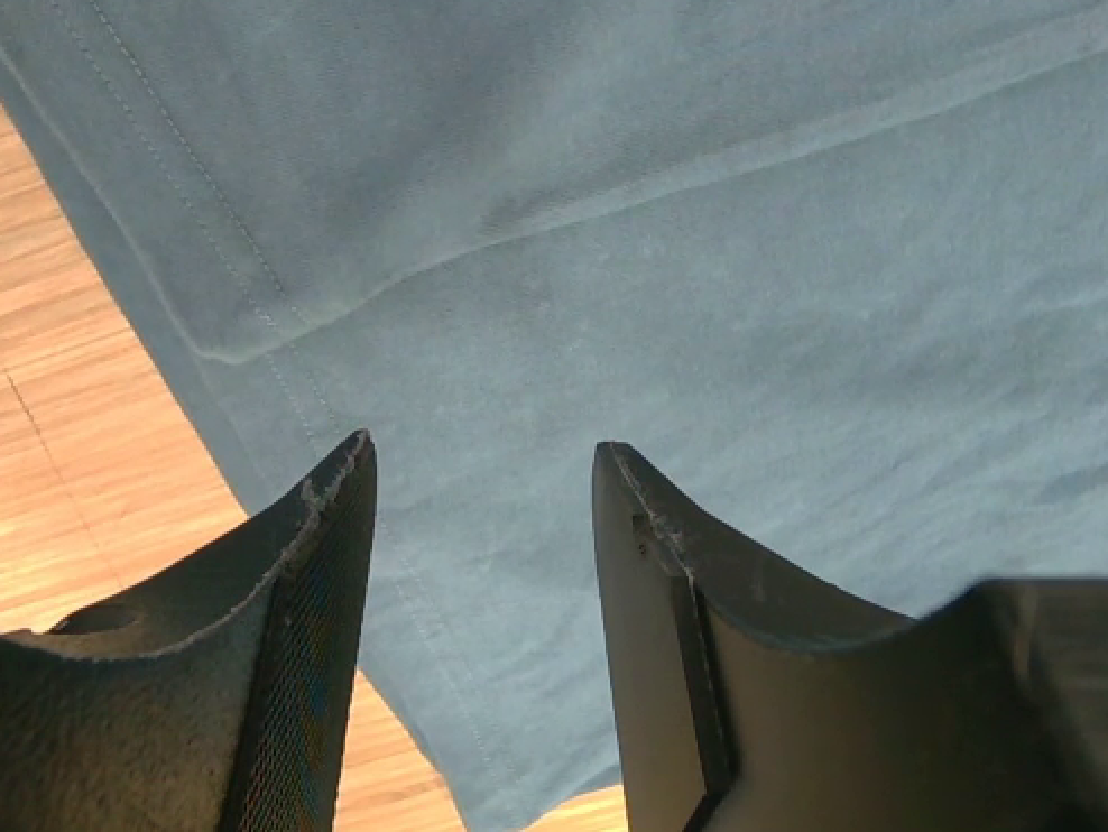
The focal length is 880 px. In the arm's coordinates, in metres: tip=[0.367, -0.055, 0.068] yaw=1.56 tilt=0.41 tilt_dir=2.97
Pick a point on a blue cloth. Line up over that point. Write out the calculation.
Blue cloth: at (768, 146)
Spot straight below the gripper: (474, 315)
Offset right in the picture ≈ 0.062 m
Offset up in the picture ≈ 0.039 m
Picture right, in the arm's axes = (cos(yaw), sin(yaw)) = (cos(1.56), sin(1.56)) = (0.011, 1.000)
Picture up, in the arm's axes = (-sin(yaw), cos(yaw)) = (-1.000, 0.011)
Move = offset right × picture right + offset up × picture up = 0.062 × (0.011, 1.000) + 0.039 × (-1.000, 0.011) = (-0.038, 0.062) m
Goal = tip + move = (0.367, -0.055) + (-0.038, 0.062) = (0.329, 0.007) m
Length of the move = √((-0.038)² + 0.062²) = 0.073 m
Already lined up (within 0.02 m)? 0.073 ≥ 0.02, so no
